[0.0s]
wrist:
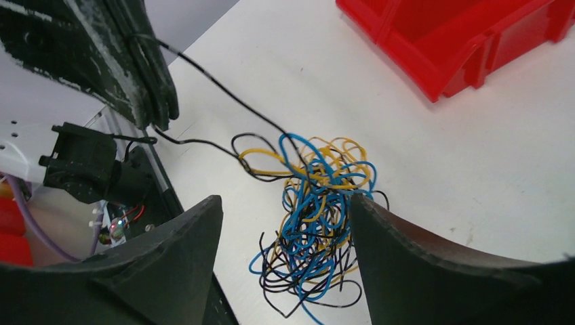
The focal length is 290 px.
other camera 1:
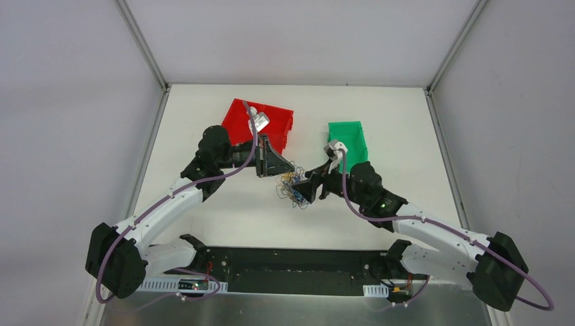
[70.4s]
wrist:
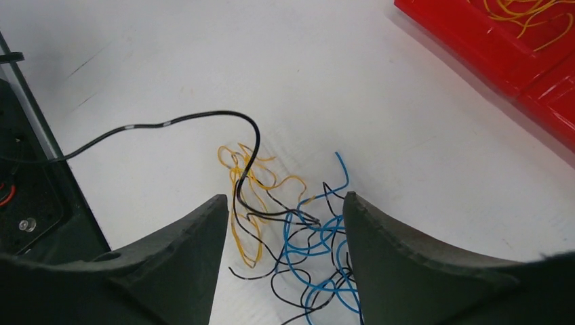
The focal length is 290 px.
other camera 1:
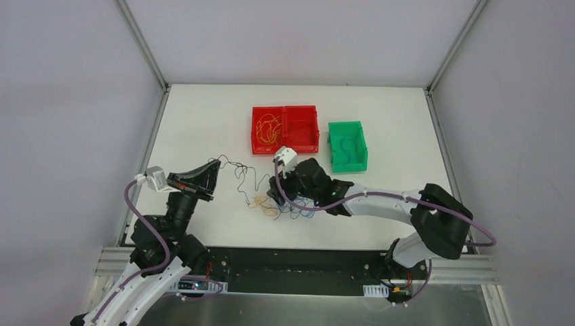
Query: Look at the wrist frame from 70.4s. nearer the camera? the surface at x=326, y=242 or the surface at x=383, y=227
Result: the surface at x=383, y=227
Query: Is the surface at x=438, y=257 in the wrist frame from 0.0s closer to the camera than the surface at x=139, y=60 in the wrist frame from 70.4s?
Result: yes
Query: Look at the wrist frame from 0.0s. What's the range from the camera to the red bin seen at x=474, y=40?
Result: 26.5 cm
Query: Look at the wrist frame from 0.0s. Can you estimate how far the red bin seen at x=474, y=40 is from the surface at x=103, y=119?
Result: 69.5 cm
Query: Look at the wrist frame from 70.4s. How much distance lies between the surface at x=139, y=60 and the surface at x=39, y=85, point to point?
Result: 12.3 cm
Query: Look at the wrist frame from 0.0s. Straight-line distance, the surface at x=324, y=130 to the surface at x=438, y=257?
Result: 32.4 cm
